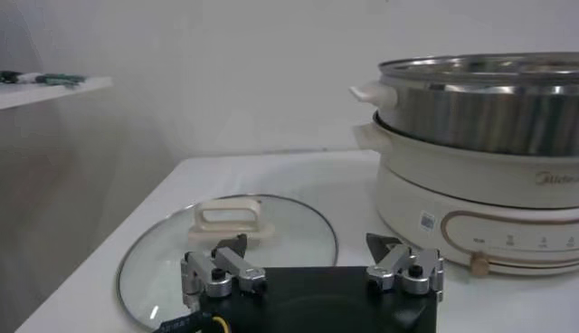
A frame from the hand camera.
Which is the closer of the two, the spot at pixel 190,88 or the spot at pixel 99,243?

the spot at pixel 190,88

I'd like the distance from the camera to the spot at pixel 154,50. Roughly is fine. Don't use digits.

sixty-five centimetres

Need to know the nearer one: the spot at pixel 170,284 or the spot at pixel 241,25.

the spot at pixel 170,284

